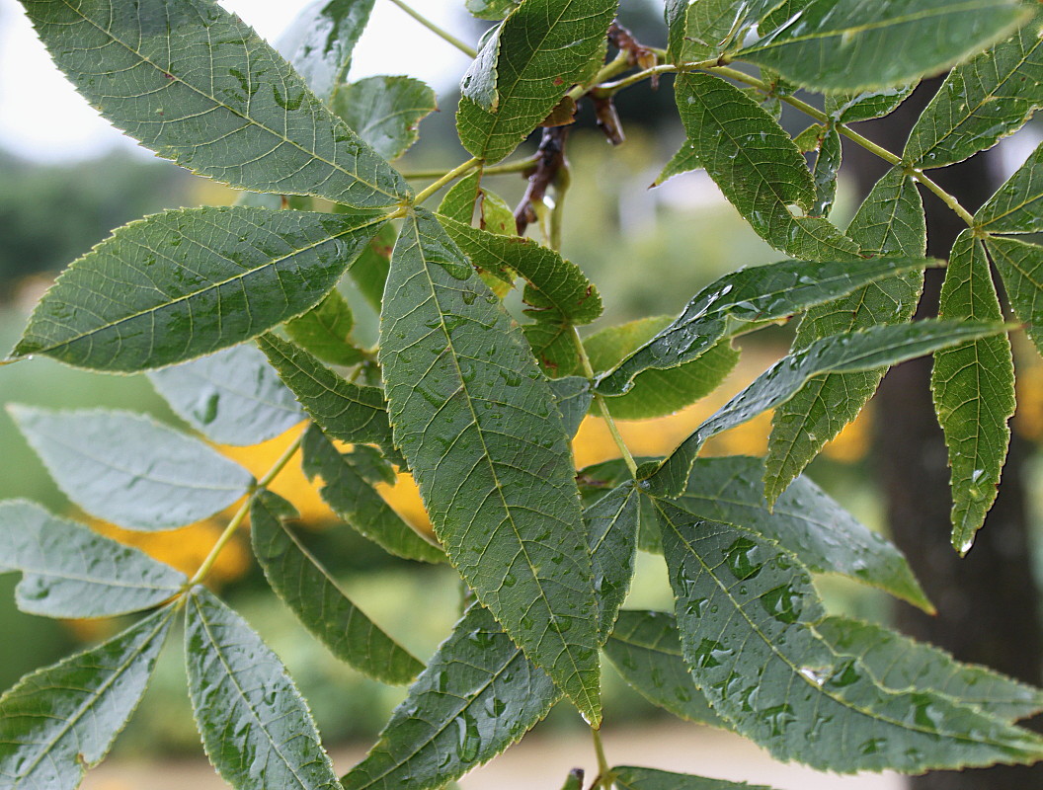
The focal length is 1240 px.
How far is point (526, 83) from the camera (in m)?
0.273
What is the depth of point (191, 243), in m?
0.266
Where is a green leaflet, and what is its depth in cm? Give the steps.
Location: (488, 455)
Edge pixels: (405, 226), (589, 718)
Size in the image = sqrt((589 - 405)^2 + (718 - 226)^2) = 525 px
Physical size ≈ 11.0 cm
Depth = focal length * physical size / size in the image = 1240 * 11.0 / 525 = 26.0 cm
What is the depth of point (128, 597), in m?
0.351
